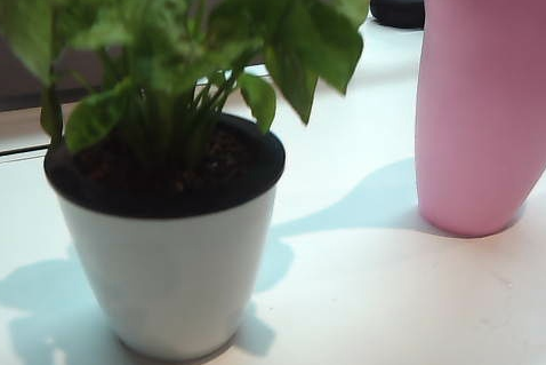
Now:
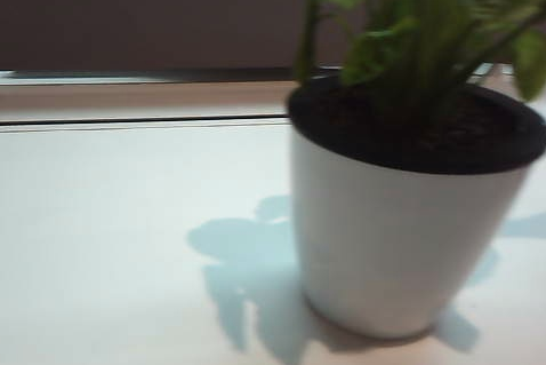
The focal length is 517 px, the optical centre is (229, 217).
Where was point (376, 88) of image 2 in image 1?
[128, 135]
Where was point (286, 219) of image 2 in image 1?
hidden
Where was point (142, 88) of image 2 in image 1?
out of view
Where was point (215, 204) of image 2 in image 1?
[26, 248]
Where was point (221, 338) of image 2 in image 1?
out of view
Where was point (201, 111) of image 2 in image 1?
[13, 144]
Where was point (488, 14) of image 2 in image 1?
[173, 82]
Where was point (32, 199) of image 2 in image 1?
out of view
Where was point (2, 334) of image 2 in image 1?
out of view
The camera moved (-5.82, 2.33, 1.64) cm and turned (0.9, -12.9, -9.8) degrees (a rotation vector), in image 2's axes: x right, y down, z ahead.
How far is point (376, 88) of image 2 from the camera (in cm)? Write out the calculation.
Same point in image 1: (128, 135)
Lens distortion: small
Without the rotation = (128, 135) rotated by (-0.9, 12.9, 9.8) degrees = (260, 139)
Parallax in x = 260 - 376 = -116 px
Pixels from centre = 260 - 229 = 31 px
Depth = (focal length * move right - pixels from centre * move ahead) / parallax = (517 * (-5.82) - 31 * 1.64) / (-116) = (-3008.94 - 50.84) / (-116) = -3059.78 / (-116) = 26.4 cm
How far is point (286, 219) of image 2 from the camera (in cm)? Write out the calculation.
Same point in image 1: hidden, so can't triangulate
Estimated depth: about 41.8 cm
